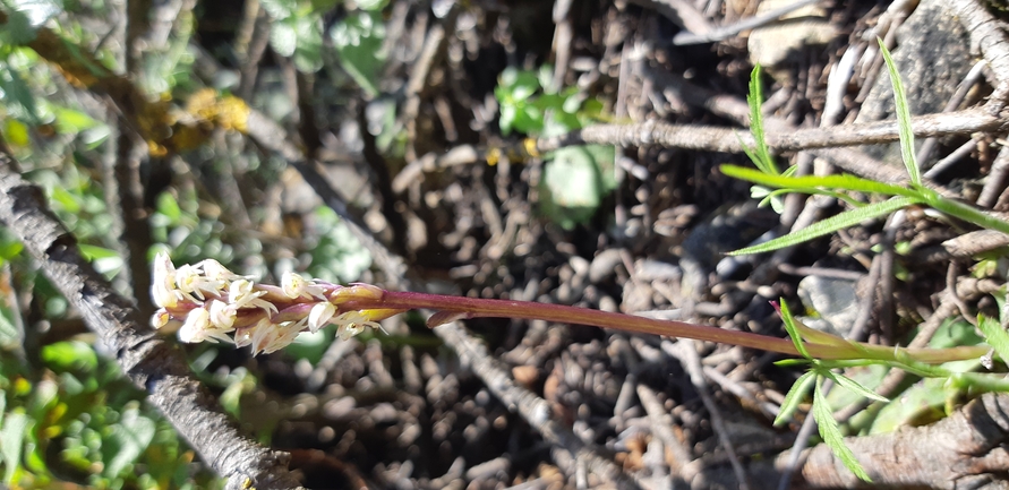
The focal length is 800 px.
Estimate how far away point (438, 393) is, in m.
0.277
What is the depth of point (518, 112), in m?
0.257
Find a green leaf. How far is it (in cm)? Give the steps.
Location: (817, 181)
Edges: (721, 172), (918, 192)
Apparent size = sqrt((918 - 721)^2 + (192 - 172)^2) = 198 px
Actual size ≈ 2.8 cm
Depth = focal length * actual size / apparent size = 800 * 2.8 / 198 = 11.3 cm
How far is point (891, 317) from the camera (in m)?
0.186
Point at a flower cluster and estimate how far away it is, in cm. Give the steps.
Location: (255, 306)
Edges: (151, 294), (395, 312)
Apparent size = sqrt((395 - 151)^2 + (312 - 294)^2) = 245 px
Actual size ≈ 4.0 cm
Depth = focal length * actual size / apparent size = 800 * 4.0 / 245 = 13.1 cm
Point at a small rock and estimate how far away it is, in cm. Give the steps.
Location: (830, 303)
Edges: (806, 277), (852, 326)
Apparent size = sqrt((852 - 806)^2 + (326 - 277)^2) = 67 px
Actual size ≈ 1.6 cm
Depth = focal length * actual size / apparent size = 800 * 1.6 / 67 = 19.1 cm
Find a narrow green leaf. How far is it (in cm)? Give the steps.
Location: (830, 224)
Edges: (728, 254), (916, 199)
Apparent size = sqrt((916 - 728)^2 + (254 - 199)^2) = 196 px
Actual size ≈ 3.0 cm
Depth = focal length * actual size / apparent size = 800 * 3.0 / 196 = 12.2 cm
